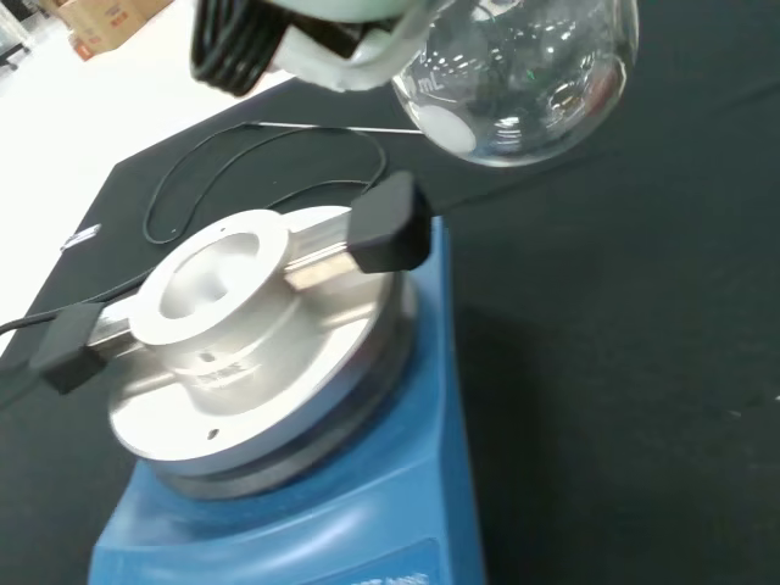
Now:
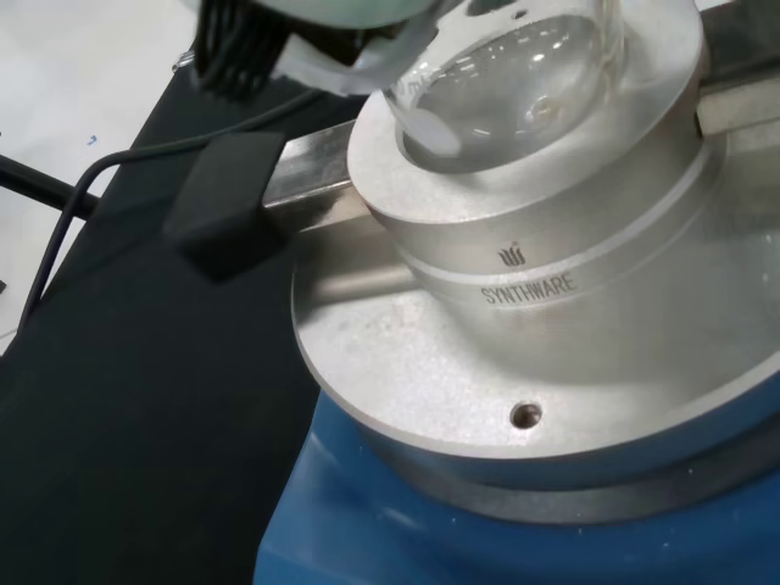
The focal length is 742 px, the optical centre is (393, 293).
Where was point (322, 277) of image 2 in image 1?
[127, 382]
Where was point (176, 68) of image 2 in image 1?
[63, 249]
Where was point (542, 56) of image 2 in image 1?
[229, 254]
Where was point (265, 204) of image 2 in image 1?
[89, 344]
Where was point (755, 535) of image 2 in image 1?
[332, 481]
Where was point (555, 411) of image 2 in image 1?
[226, 429]
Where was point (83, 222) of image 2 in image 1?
out of view
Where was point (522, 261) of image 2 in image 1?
[213, 359]
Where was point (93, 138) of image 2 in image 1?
out of view
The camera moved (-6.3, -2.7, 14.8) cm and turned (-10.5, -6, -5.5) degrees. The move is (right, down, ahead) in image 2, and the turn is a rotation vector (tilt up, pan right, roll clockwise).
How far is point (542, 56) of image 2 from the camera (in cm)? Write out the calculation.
Match in image 1: (229, 254)
Lens distortion: small
Without the rotation = (229, 254) rotated by (10.5, 6, 5.5) degrees = (317, 105)
Parallax in x = 317 - 542 = -225 px
Pixels from centre = 317 - 393 = -76 px
Depth = (focal length * move right - pixels from centre * move ahead) / parallax = (742 * (-6.3) - (-76) * 14.8) / (-225) = (-4674.6 - (-1124.8)) / (-225) = -3549.8 / (-225) = 15.8 cm
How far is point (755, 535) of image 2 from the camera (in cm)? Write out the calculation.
Match in image 1: (332, 481)
Lens distortion: small
Without the rotation = (332, 481) rotated by (10.5, 6, 5.5) degrees = (400, 338)
Parallax in x = 400 - 755 = -355 px
Pixels from centre = 400 - 393 = 7 px
Depth = (focal length * move right - pixels from centre * move ahead) / parallax = (742 * (-6.3) - 7 * 14.8) / (-355) = (-4674.6 - 103.6) / (-355) = -4778.2 / (-355) = 13.5 cm
